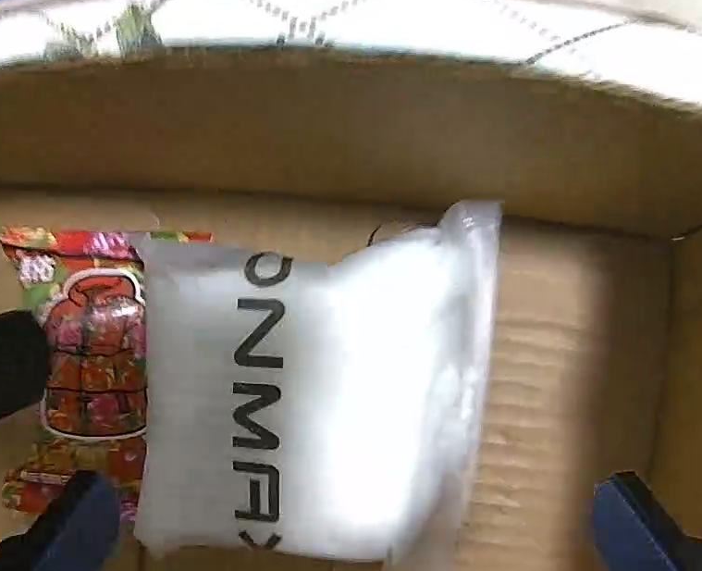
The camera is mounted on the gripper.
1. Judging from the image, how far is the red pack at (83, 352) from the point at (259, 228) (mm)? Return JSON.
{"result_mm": 75}
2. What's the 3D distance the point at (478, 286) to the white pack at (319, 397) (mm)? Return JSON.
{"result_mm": 56}
